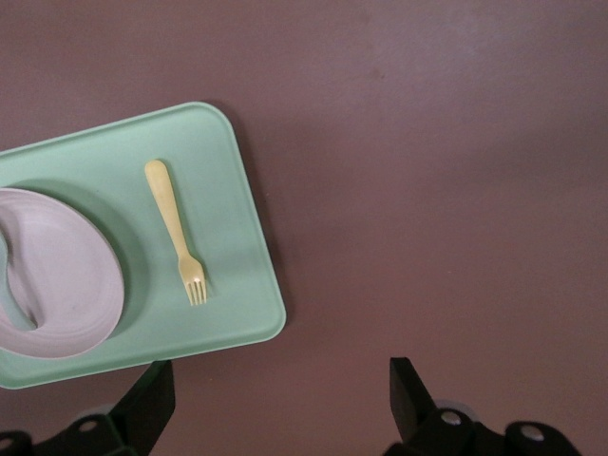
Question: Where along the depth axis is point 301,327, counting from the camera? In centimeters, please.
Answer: Point 301,327 lies at roughly 42.7cm from the camera.

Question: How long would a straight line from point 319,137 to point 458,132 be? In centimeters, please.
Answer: The Euclidean distance from point 319,137 to point 458,132 measures 13.4cm.

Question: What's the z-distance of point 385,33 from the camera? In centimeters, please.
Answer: In camera coordinates, point 385,33 has a depth of 32.7cm.

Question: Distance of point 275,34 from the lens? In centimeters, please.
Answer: The z-distance from the camera to point 275,34 is 32.8cm.

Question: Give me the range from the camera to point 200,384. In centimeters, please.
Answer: The distance between the lens and point 200,384 is 45.6cm.

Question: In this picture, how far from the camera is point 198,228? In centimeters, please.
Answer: The depth of point 198,228 is 38.6cm.

